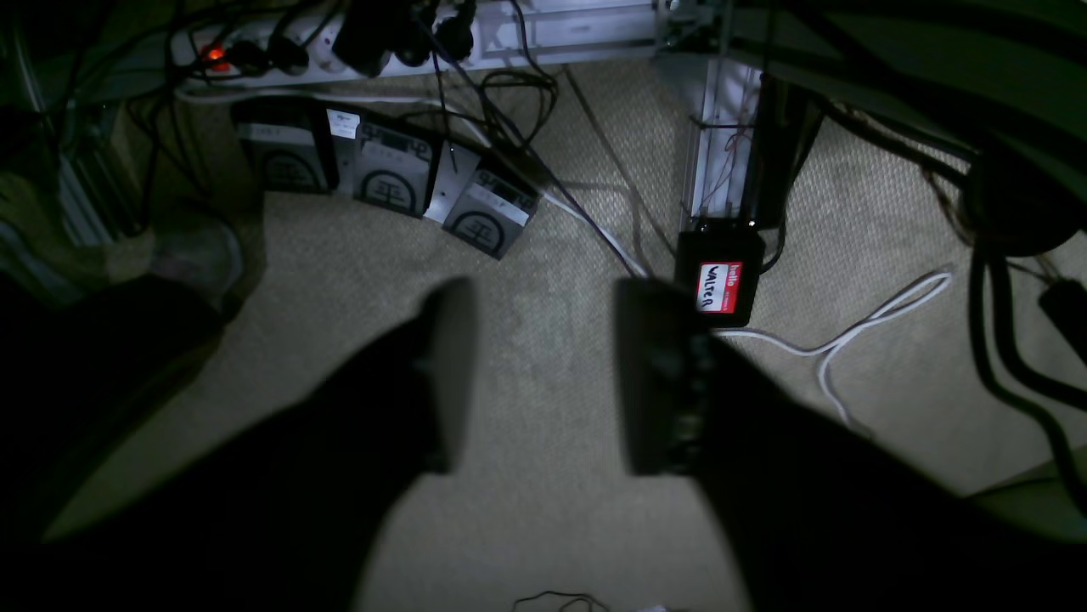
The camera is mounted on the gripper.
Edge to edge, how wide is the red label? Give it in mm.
53mm
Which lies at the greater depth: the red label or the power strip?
The red label
